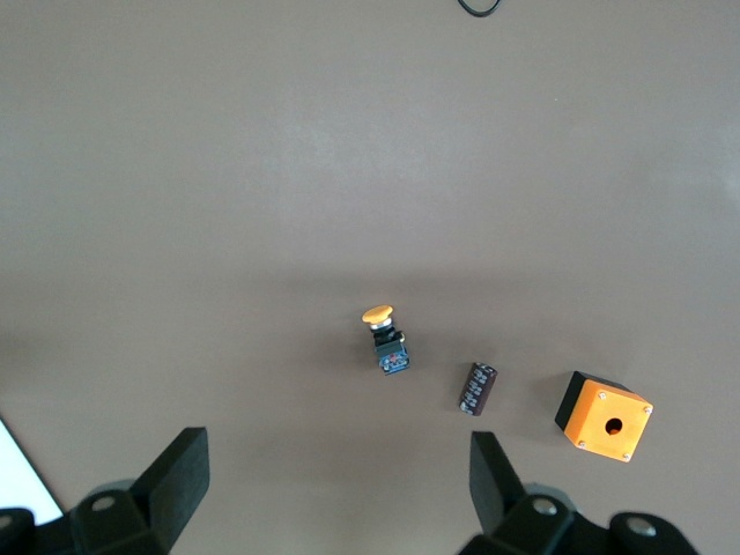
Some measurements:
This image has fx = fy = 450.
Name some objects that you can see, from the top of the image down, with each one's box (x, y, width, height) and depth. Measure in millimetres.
1. black cylindrical capacitor: [459, 362, 39, 54], 557 mm
2. yellow push button switch: [555, 372, 98, 90], 527 mm

